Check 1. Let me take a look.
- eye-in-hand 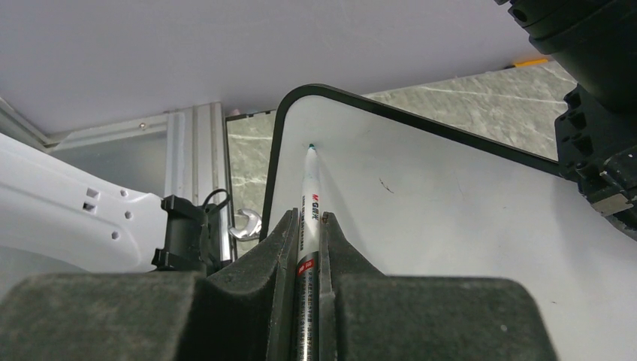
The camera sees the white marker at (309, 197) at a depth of 145 millimeters.
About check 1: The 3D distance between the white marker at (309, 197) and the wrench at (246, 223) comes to 313 millimeters.
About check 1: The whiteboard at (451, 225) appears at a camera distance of 173 millimeters.
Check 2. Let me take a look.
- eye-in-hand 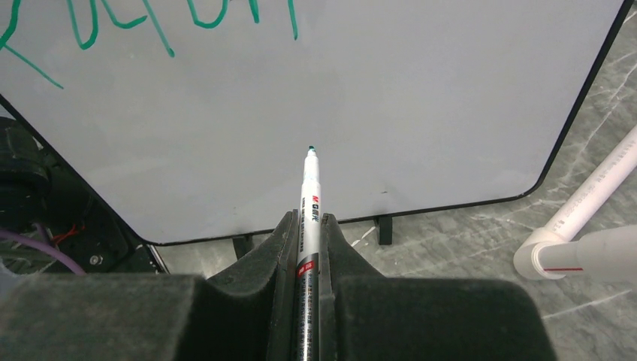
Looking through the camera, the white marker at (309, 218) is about 142 millimeters away.
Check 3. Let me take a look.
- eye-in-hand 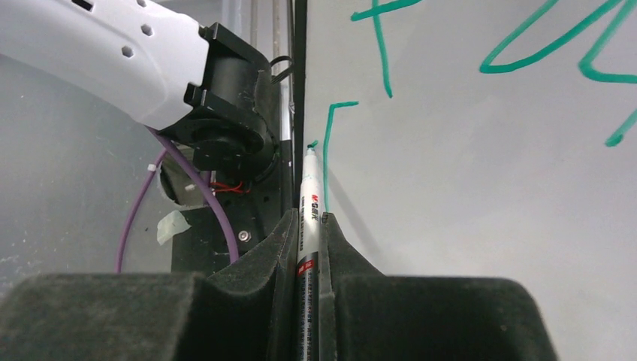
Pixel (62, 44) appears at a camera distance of 161 millimeters.
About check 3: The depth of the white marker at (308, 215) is 136 millimeters.
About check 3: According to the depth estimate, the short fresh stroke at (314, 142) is 186 millimeters from the camera.
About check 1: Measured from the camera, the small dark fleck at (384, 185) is 182 millimeters away.
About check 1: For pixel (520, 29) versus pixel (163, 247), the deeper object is pixel (520, 29).
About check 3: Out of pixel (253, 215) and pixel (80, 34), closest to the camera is pixel (80, 34).
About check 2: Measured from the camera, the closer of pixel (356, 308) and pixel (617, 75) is pixel (356, 308).
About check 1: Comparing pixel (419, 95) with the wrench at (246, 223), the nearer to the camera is the wrench at (246, 223).
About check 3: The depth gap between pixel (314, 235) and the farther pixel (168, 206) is 219 millimeters.
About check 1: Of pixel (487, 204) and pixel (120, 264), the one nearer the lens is pixel (487, 204).
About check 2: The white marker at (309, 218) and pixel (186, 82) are 143 millimeters apart.
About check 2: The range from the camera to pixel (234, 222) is 333 millimeters.
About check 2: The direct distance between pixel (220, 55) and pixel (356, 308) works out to 210 millimeters.
